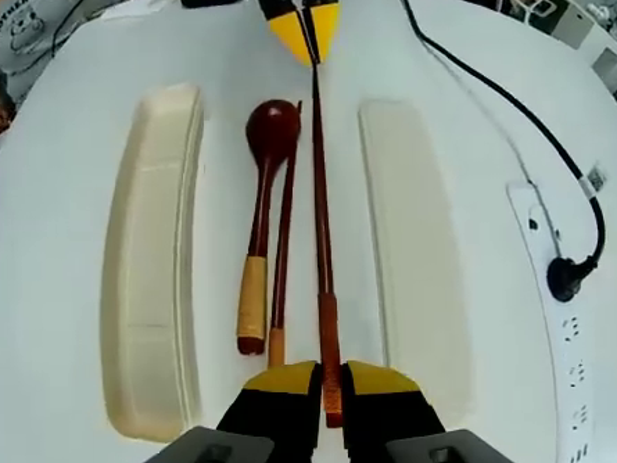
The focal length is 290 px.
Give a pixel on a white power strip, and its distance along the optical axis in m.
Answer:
[560, 316], 0.158 m

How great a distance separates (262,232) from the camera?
0.565 feet

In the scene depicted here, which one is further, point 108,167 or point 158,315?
point 108,167

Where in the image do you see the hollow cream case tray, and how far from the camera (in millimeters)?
[151, 261], 165 millimeters

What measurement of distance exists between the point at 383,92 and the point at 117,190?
23.0 centimetres

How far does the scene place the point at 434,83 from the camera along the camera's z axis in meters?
0.245

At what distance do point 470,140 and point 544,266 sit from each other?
0.410ft

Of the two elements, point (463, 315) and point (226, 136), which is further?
point (226, 136)

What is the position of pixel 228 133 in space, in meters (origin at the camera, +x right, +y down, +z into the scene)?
(-0.061, -0.073, 0.205)

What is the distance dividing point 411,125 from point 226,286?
0.184m

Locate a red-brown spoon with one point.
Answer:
(259, 204)

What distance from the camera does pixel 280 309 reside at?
156mm

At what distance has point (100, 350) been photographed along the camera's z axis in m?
0.124

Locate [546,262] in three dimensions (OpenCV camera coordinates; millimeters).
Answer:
(188, 25, 174)

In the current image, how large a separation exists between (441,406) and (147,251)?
20.4 centimetres

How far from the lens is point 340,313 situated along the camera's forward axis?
0.523 feet

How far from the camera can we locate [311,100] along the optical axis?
223mm

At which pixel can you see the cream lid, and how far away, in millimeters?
[413,246], 176 millimeters

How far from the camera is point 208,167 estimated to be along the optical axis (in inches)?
7.64

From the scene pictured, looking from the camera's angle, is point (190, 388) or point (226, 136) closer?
point (190, 388)

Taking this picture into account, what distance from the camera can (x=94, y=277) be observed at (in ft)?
0.519
